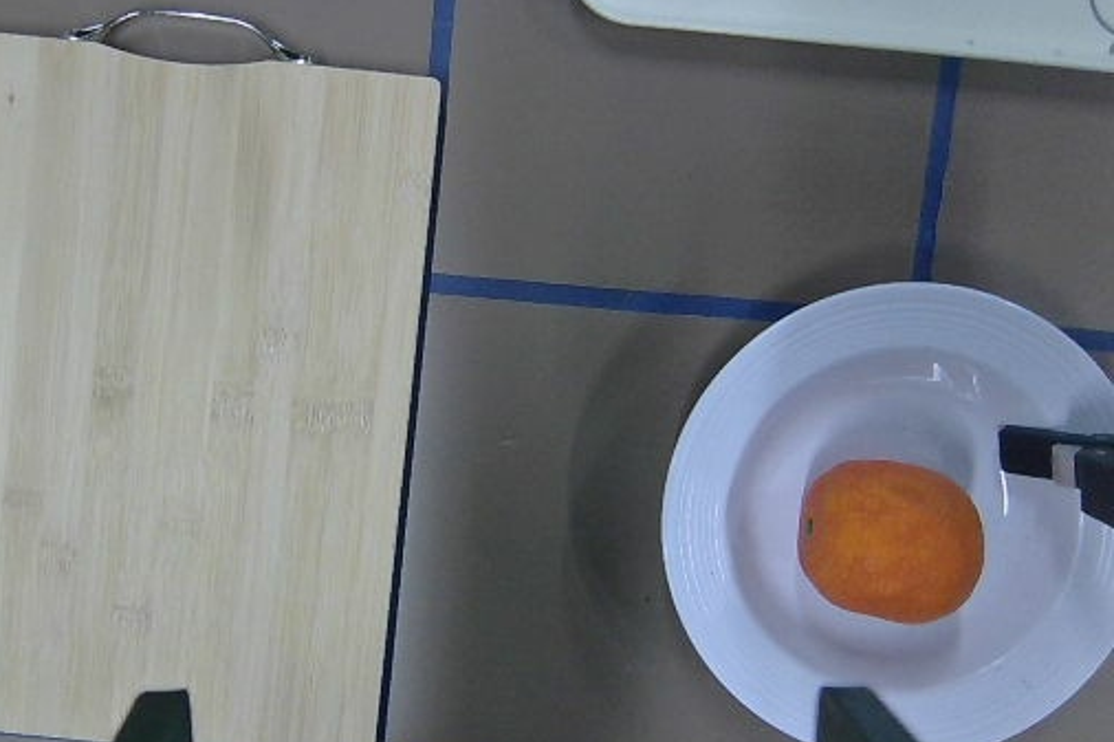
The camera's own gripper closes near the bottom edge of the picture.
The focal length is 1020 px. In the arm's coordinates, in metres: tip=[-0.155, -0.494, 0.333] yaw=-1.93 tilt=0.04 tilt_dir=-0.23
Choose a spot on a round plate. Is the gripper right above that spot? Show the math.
Round plate: at (910, 373)
Going straight down, the gripper lands at: (445, 419)
Error right in the image ≈ 0.218 m
Error up in the image ≈ 0.022 m
Image right, in the arm's axes = (cos(yaw), sin(yaw)) = (cos(-1.93), sin(-1.93)) = (-0.352, -0.936)
Image up, in the arm's axes = (-sin(yaw), cos(yaw)) = (0.936, -0.352)
Move = error right · image right + error up · image up = 0.218 · (-0.352, -0.936) + 0.022 · (0.936, -0.352) = (-0.056, -0.212) m
New position = tip + move = (-0.155, -0.494) + (-0.056, -0.212) = (-0.211, -0.706) m
Length of the move = √((-0.056)² + (-0.212)²) = 0.219 m
Lined up (within 0.02 m)? 0.219 ≥ 0.02, so no
